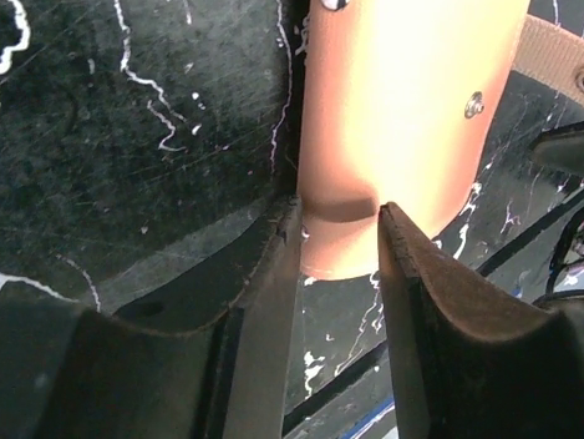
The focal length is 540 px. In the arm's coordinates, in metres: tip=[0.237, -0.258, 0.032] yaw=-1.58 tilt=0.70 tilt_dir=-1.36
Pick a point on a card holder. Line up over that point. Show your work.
Card holder: pixel (419, 30)
Where the gripper would land: (335, 208)
Gap right in the picture ≈ 0.022 m
Gap up in the picture ≈ 0.049 m
Picture right, in the arm's axes = (cos(yaw), sin(yaw)) = (cos(-1.58), sin(-1.58)) = (-0.009, -1.000)
Picture up, in the arm's axes = (-sin(yaw), cos(yaw)) = (1.000, -0.009)
Move = gap right * picture right + gap up * picture up = 0.022 * (-0.009, -1.000) + 0.049 * (1.000, -0.009) = (0.049, -0.022) m
Target = tip + move = (0.237, -0.258) + (0.049, -0.022) = (0.286, -0.280) m
Distance to move = sqrt(0.049^2 + (-0.022)^2) = 0.054 m
Lined up already (within 0.02 m)? 0.054 >= 0.02, so no
